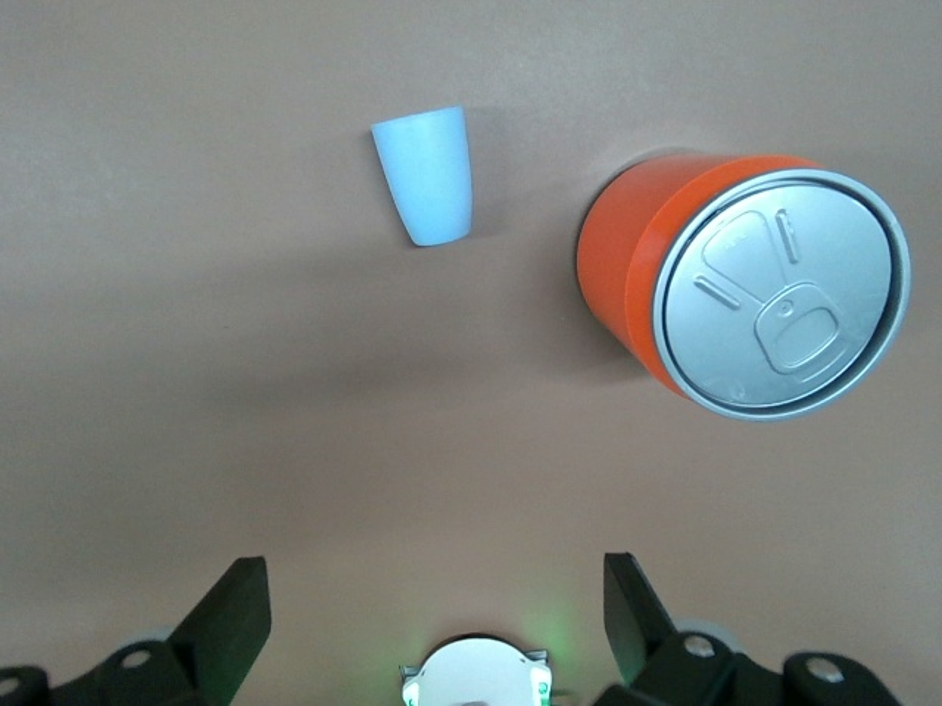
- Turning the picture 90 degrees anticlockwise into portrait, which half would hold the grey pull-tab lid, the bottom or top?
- Top
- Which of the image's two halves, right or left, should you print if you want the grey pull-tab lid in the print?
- Right
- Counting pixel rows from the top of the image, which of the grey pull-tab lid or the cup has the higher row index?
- The grey pull-tab lid
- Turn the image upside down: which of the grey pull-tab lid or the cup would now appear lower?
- The cup
